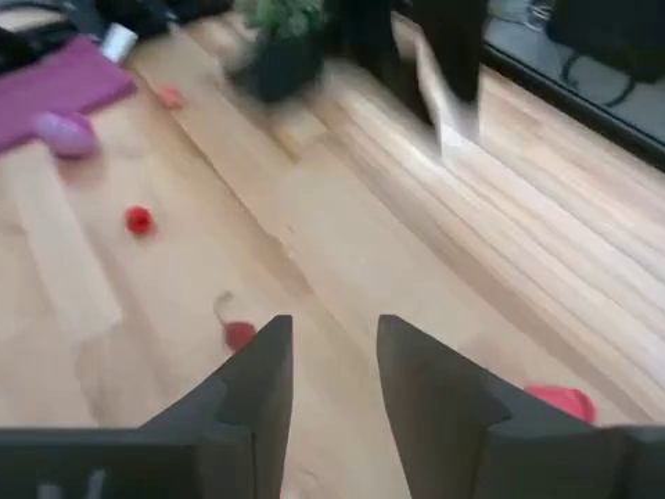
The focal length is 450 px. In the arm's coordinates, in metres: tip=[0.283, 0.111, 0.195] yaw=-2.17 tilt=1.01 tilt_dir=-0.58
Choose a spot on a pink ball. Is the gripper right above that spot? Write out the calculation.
Pink ball: at (63, 129)
Where the gripper would land: (324, 487)
Error right in the image: about -0.249 m
Error up in the image: about 0.310 m
Image right, in the arm's axes = (cos(yaw), sin(yaw)) = (cos(-2.17), sin(-2.17)) = (-0.564, -0.826)
Image up, in the arm's axes = (-sin(yaw), cos(yaw)) = (0.826, -0.564)
Move = error right * image right + error up * image up = -0.249 * (-0.564, -0.826) + 0.310 * (0.826, -0.564) = (0.396, 0.031) m
New position = tip + move = (0.283, 0.111) + (0.396, 0.031) = (0.679, 0.142) m
Length of the move = sqrt(0.396^2 + 0.031^2) = 0.397 m
Lined up (within 0.02 m)? 0.397 >= 0.02, so no
